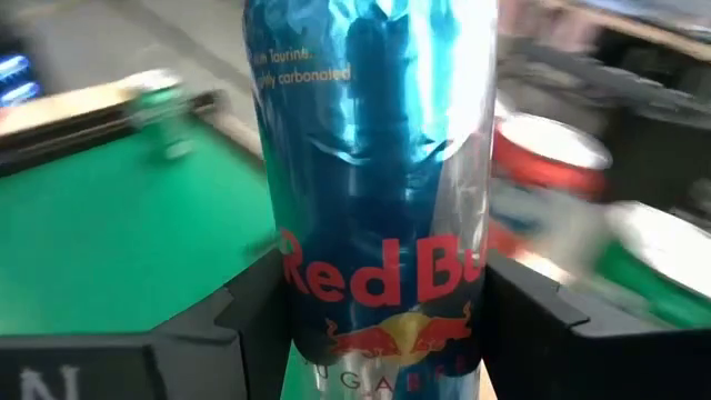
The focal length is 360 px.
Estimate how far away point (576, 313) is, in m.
0.064
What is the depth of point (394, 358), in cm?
7.5
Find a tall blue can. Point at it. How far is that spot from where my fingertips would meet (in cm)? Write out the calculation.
Where the fingertips would meet: at (388, 258), depth ≈ 10.9 cm
Tall blue can: at (373, 68), depth ≈ 5.9 cm
Ahead = object depth - fingertip depth = 5.9 - 10.9 = -5.0 cm
Right of the fingertips ≈ -0.7 cm
Down from the fingertips ≈ -3.9 cm
Straight-line distance = √(ahead² + right² + down²) = √((-5.0)² + (-0.7)² + (-3.9)²) = 6.4 cm
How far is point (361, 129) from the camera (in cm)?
6.2
